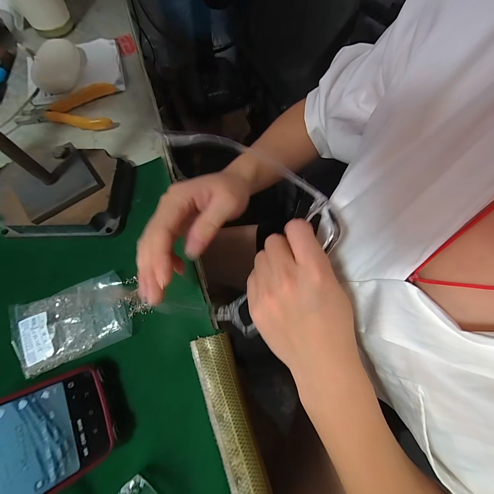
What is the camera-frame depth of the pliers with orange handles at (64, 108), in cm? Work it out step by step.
Opposite edges: (15, 120), (116, 125)
Physical span parallel to the image plane ~ 15.4 cm
Apparent span = sqrt((116 - 15)**2 + (125 - 120)**2) = 101 px
Focal length ~ 240 px
Depth = focal length * physical span / apparent span = 240 * 15.4 / 101 = 36.6 cm
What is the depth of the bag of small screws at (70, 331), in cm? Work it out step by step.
Opposite edges: (12, 345), (127, 305)
Physical span parallel to the image plane ~ 13.0 cm
Apparent span = sqrt((127 - 12)**2 + (345 - 305)**2) = 122 px
Depth = focal length * physical span / apparent span = 240 * 13.0 / 122 = 25.6 cm
